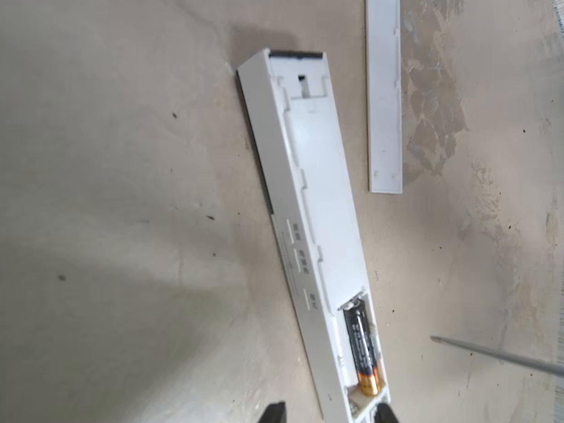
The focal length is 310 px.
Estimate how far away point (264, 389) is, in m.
0.130
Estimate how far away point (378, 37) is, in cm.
17.2
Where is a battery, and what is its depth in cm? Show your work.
Pixel: (353, 309)
Endpoints: (352, 300), (373, 395)
Apparent size = sqrt((373 - 352)**2 + (395 - 300)**2) = 97 px
Actual size ~ 4.6 cm
Depth = focal length * actual size / apparent size = 310 * 4.6 / 97 = 14.7 cm
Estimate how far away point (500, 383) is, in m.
0.336
